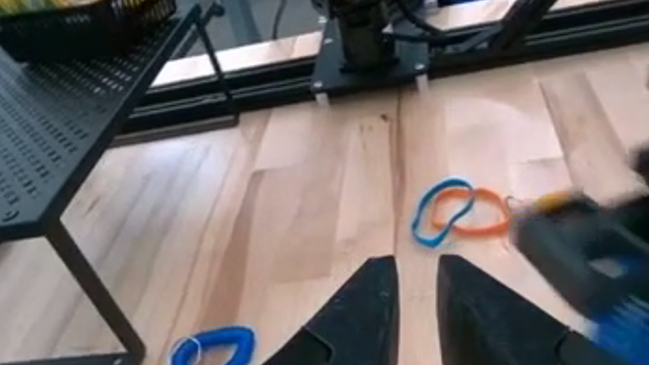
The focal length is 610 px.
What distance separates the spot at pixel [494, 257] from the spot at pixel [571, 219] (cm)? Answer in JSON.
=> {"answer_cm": 17}
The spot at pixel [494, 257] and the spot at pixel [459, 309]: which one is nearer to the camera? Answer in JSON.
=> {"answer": "spot at pixel [459, 309]"}
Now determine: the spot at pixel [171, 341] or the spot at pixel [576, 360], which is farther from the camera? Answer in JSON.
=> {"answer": "spot at pixel [171, 341]"}
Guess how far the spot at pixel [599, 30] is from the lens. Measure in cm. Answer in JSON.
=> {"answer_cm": 59}
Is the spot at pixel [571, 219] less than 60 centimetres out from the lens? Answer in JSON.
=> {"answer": true}
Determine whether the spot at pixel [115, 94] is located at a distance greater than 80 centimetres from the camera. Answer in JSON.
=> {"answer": false}
